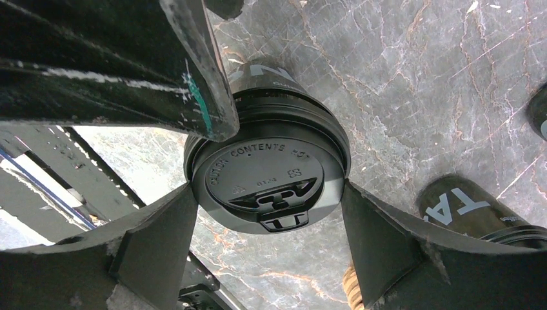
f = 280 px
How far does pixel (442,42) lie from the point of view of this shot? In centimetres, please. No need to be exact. 22 cm
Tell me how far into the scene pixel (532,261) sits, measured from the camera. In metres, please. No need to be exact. 0.04 m
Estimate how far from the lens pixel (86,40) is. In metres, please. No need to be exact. 0.06 m
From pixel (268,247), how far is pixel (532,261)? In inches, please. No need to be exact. 13 in
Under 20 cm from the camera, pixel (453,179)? No
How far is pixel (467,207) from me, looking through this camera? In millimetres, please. 258 mm
